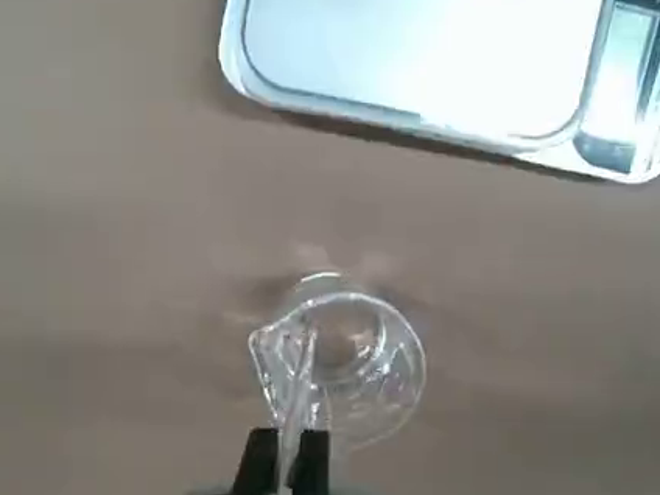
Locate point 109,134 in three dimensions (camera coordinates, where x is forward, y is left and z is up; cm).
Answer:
(26.9, 9.8, 5.0)

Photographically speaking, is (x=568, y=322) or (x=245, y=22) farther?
(x=568, y=322)

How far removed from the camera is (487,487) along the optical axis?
11.86 inches

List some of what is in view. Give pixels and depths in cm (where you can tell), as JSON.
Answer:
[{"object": "small beaker", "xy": [344, 358]}, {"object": "balance", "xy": [430, 10], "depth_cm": 23.8}, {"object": "thin glass rod", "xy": [285, 458]}]

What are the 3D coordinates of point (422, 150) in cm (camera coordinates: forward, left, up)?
(28.0, -4.2, 4.5)

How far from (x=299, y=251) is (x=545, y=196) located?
0.389 ft

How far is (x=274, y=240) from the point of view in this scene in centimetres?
27.9

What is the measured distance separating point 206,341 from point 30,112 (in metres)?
0.128

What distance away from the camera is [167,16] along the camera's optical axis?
0.870ft

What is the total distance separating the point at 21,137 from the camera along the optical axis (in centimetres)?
26.6

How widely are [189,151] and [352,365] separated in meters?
0.120

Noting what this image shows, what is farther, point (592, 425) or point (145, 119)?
point (592, 425)

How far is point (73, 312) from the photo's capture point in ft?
0.907

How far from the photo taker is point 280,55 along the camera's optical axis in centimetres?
23.6

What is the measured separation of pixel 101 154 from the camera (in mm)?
269

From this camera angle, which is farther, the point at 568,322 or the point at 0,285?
the point at 568,322

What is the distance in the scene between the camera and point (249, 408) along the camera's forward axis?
0.944ft

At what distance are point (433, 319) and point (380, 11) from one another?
0.140 meters
